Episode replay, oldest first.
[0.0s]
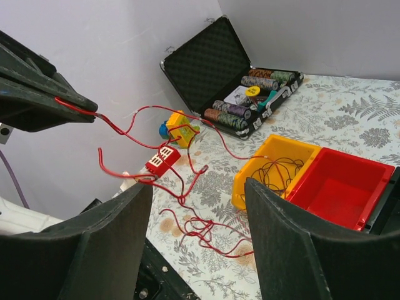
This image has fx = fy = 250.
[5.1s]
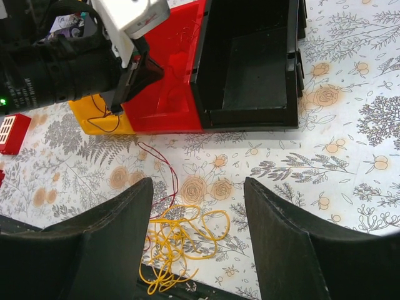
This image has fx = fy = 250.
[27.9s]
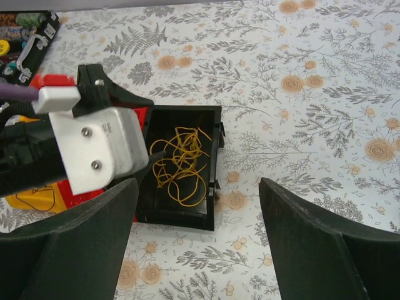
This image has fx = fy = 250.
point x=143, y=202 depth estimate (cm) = 37
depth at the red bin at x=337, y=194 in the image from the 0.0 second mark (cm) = 48
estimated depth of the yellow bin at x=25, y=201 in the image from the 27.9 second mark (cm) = 41
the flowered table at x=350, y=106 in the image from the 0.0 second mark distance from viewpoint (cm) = 63
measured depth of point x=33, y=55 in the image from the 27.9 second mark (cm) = 56
